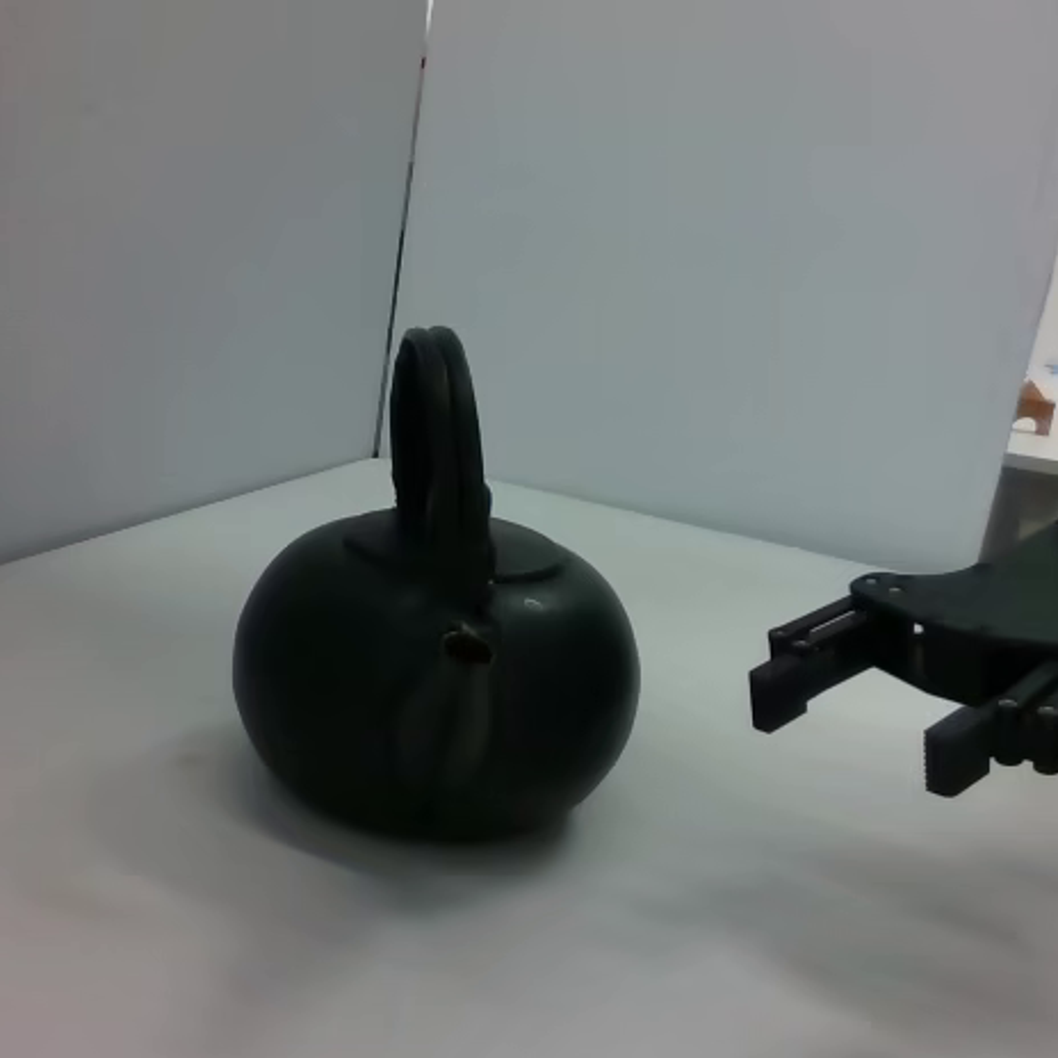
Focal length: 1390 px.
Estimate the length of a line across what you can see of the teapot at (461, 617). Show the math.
Physical size ≈ 11.8 cm
Opposite edges: (315, 530), (632, 720)
Apparent size = √((632 - 315)² + (720 - 530)²) = 370 px
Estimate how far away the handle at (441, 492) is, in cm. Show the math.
Physical size ≈ 8.2 cm
Opposite edges: (422, 328), (454, 595)
Apparent size = √((454 - 422)² + (595 - 328)²) = 269 px
Depth = focal length · physical size / apparent size = 1390 · 8.2 / 269 = 42.4 cm
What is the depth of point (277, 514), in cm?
81.5
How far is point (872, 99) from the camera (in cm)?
81.3
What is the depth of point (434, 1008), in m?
0.355
